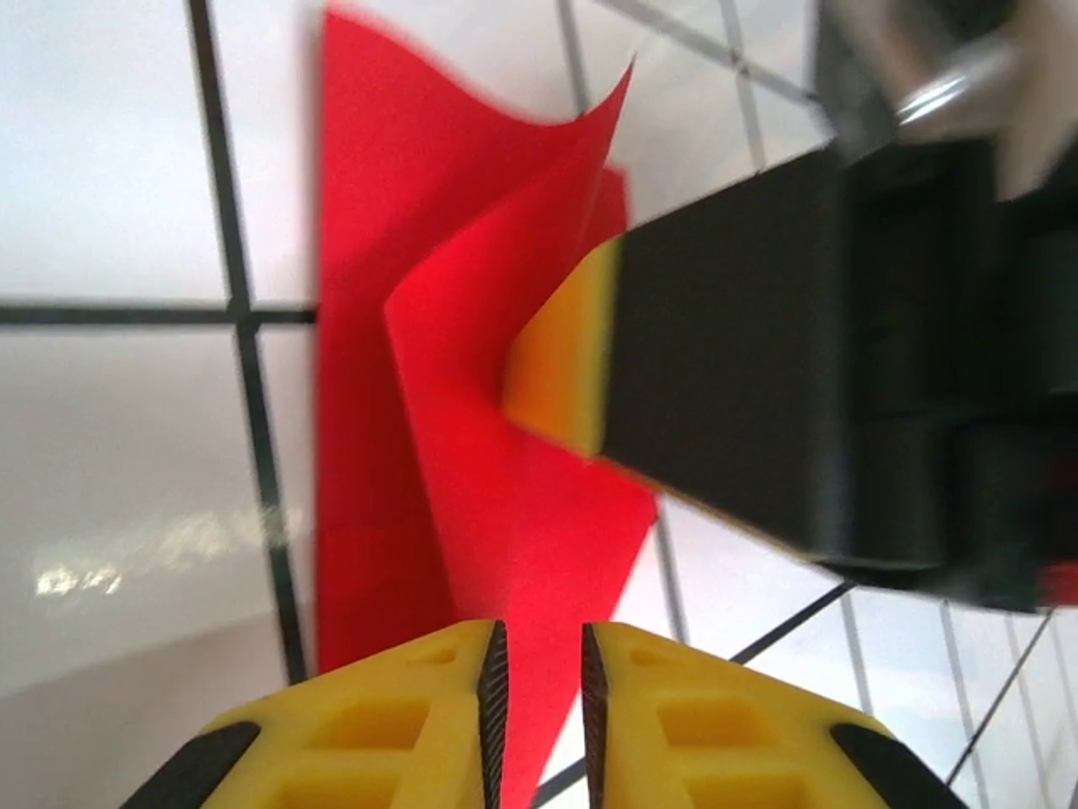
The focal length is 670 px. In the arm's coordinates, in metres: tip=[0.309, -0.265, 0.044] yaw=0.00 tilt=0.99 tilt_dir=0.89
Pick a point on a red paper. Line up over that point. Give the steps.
Red paper: at (462, 209)
Spot straight below the gripper: (401, 634)
Offset right in the picture ≈ 0.009 m
Offset up in the picture ≈ 0.089 m
Picture right, in the arm's axes = (cos(yaw), sin(yaw)) = (cos(0.00), sin(0.00)) = (1.000, 0.000)
Picture up, in the arm's axes = (-sin(yaw), cos(yaw)) = (0.000, 1.000)
Move = offset right × picture right + offset up × picture up = 0.009 × (1.000, 0.000) + 0.089 × (0.000, 1.000) = (0.009, 0.089) m
Target = tip + move = (0.309, -0.265) + (0.009, 0.089) = (0.318, -0.176) m
Distance to move = √(0.009² + 0.089²) = 0.089 m
Lined up before moving (within 0.02 m)? 0.089 ≥ 0.02, so no
